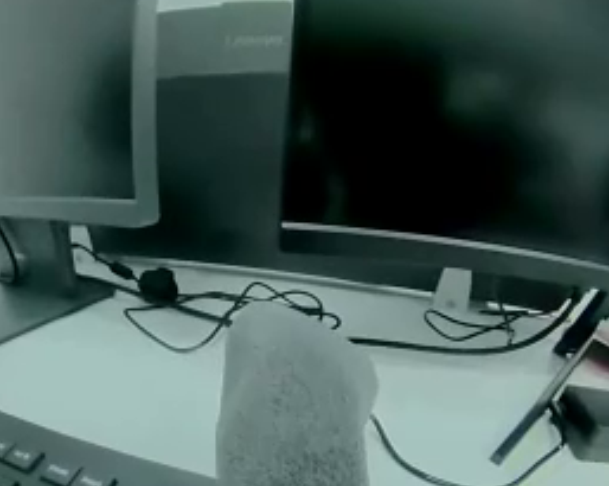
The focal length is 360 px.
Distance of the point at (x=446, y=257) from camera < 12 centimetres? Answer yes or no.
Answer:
No
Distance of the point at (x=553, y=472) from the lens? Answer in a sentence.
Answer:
The point at (x=553, y=472) sits 16.1 centimetres from the camera.
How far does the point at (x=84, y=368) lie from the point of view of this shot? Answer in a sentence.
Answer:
The point at (x=84, y=368) appears at a camera distance of 23.4 centimetres.
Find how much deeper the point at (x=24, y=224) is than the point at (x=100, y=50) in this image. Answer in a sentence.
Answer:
Seen from the camera, the point at (x=24, y=224) lies further off than the point at (x=100, y=50) by about 15.5 centimetres.
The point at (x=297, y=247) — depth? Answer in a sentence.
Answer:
Seen from the camera, the point at (x=297, y=247) lies at a depth of 20.3 centimetres.
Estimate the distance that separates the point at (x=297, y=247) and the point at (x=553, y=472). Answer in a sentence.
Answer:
The distance of the point at (x=297, y=247) from the point at (x=553, y=472) is about 20.7 centimetres.
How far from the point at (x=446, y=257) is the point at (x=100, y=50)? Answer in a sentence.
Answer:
The distance separating the point at (x=100, y=50) and the point at (x=446, y=257) is roughly 23.5 centimetres.
